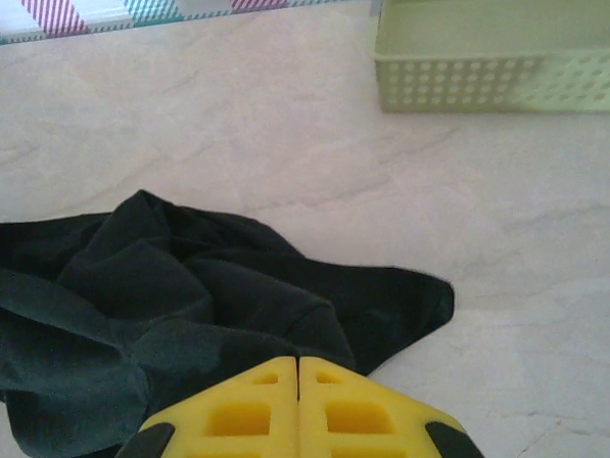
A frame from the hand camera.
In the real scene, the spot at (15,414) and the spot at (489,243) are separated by 41.1 cm, point to point.
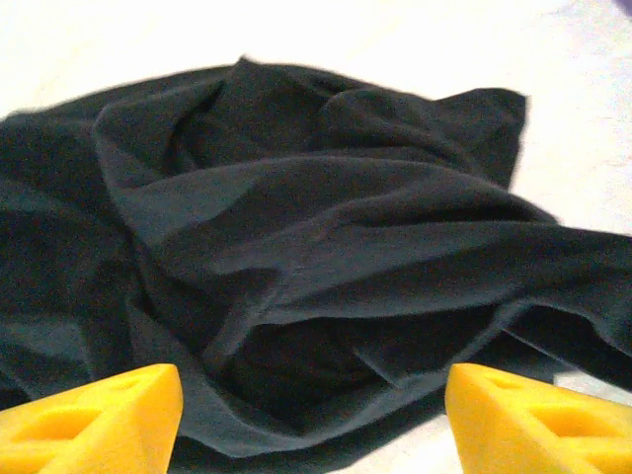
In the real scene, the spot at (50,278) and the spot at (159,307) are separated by 6.3 cm, point to point.
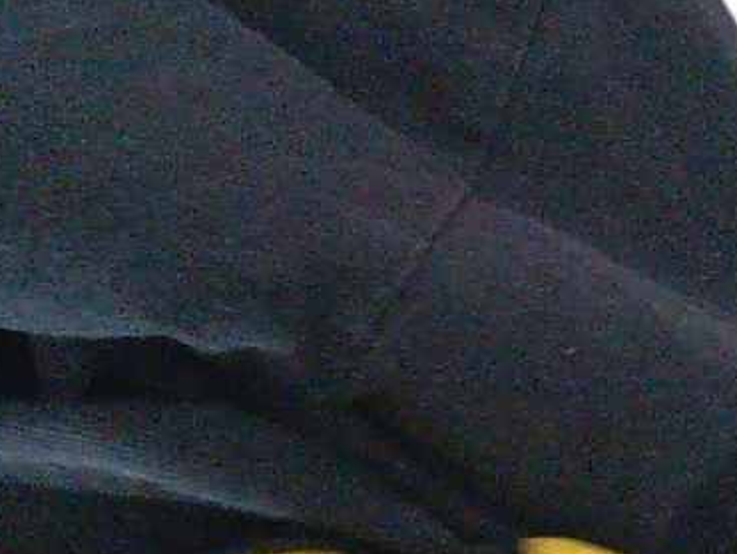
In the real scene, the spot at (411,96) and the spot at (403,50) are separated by 0.9 cm, point to point.
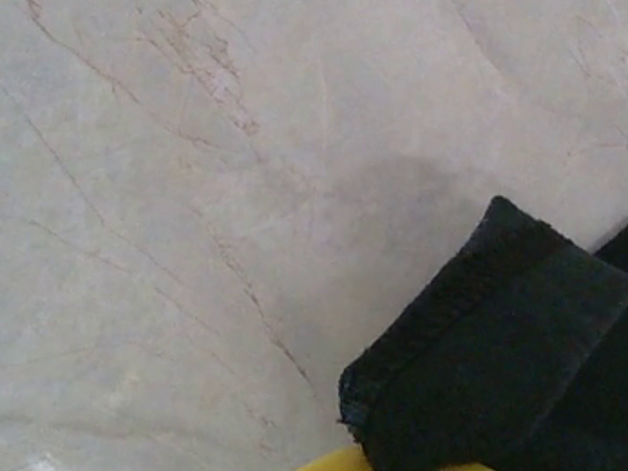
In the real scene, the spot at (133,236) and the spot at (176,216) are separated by 1.1 cm, point to point.
